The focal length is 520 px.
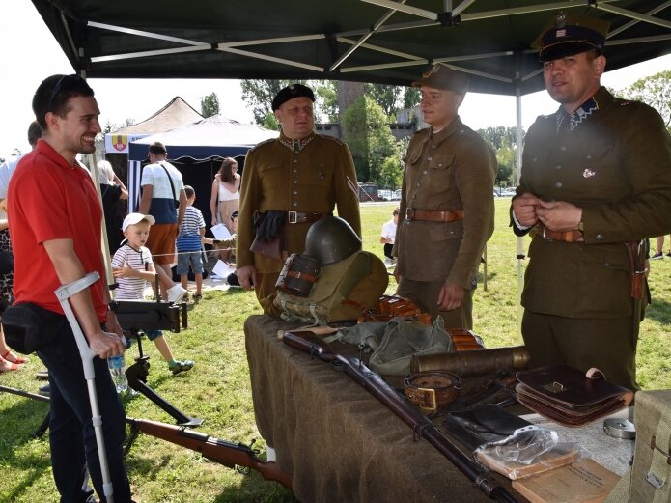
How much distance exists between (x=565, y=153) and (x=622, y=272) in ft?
1.84

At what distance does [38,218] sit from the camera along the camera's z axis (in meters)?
2.20

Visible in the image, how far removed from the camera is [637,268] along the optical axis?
215 cm

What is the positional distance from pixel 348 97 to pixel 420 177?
61538 millimetres

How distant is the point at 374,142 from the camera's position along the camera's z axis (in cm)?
5764

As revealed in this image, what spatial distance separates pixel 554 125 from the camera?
2.43 metres

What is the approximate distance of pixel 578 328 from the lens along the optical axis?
222 centimetres

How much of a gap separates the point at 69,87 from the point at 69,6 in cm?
148

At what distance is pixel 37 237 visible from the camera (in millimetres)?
2222

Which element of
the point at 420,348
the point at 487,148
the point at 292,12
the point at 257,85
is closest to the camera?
the point at 420,348

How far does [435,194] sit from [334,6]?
5.36 feet

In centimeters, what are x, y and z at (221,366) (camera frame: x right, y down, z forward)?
(-113, 114, 523)

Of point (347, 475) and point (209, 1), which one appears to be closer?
point (347, 475)

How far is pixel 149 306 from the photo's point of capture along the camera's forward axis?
2987 millimetres

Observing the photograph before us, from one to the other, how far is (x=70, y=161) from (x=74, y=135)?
13 centimetres

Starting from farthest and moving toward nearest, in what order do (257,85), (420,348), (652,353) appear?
1. (257,85)
2. (652,353)
3. (420,348)

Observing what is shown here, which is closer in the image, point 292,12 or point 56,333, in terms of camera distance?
point 56,333

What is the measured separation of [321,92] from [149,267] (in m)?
62.5

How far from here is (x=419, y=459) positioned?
1404 millimetres

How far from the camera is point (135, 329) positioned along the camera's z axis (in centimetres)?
305

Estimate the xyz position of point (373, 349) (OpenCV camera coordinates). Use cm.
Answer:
(16, 42, 226)

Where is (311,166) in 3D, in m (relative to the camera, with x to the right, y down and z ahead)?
(-0.17, -0.59, 3.64)

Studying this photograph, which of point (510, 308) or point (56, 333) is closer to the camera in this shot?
point (56, 333)
